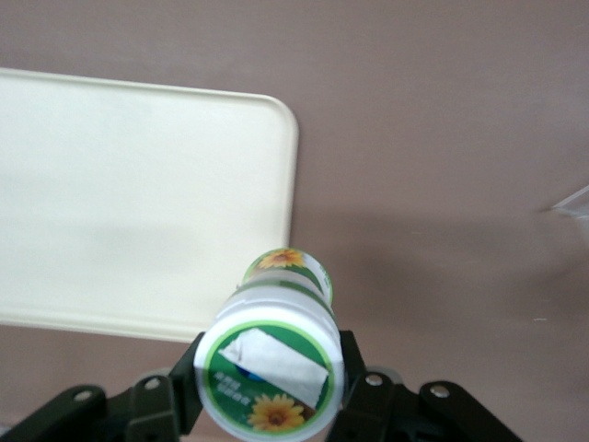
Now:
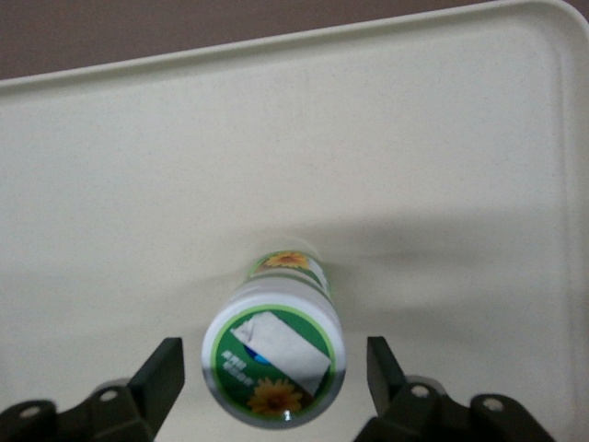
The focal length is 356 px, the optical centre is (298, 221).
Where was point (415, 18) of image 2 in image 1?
[214, 90]
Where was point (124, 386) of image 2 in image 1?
on the gripper
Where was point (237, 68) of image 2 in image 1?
[115, 93]
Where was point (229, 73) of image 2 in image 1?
[110, 94]
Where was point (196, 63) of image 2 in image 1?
[91, 84]
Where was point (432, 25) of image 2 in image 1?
[226, 95]
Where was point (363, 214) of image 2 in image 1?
[174, 191]
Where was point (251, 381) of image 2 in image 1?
moved
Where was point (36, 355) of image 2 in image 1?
out of view
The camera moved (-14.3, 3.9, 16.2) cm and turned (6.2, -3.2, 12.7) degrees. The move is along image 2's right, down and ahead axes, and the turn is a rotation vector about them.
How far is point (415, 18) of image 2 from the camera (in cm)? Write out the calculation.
Same point in image 1: (214, 90)
Lens distortion: small
With the camera's turn undone = (214, 90) rotated by (-6.2, 3.2, -12.7) degrees = (215, 152)
Shift in x = 215 - 415 = -200 px
Pixels from centre = 215 - 298 = -83 px
Depth = (focal length * move right - pixels from centre * move ahead) / shift = (356 * (-14.3) - (-83) * 16.2) / (-200) = (-5090.8 - (-1344.6)) / (-200) = -3746.2 / (-200) = 18.7 cm
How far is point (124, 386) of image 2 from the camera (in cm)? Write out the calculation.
Same point in image 1: it moves with the camera, so can't triangulate
Depth: about 10.6 cm
